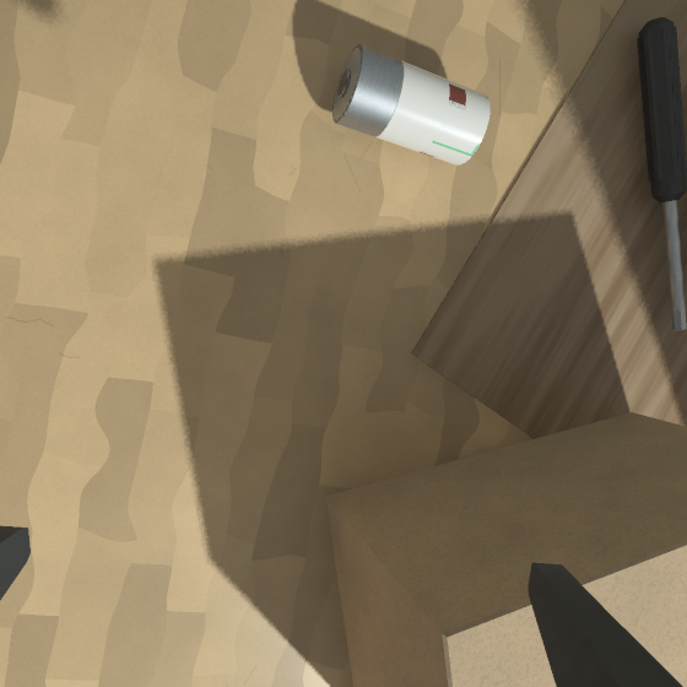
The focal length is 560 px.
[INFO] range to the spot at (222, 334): 20.0 centimetres
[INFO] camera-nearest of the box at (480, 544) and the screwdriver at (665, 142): the box
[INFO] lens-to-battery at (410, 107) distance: 18.8 centimetres
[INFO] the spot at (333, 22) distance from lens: 20.2 centimetres
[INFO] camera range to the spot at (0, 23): 16.9 centimetres
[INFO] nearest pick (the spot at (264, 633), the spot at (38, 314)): the spot at (38, 314)
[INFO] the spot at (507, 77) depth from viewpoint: 22.7 centimetres
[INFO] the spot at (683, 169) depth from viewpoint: 24.4 centimetres
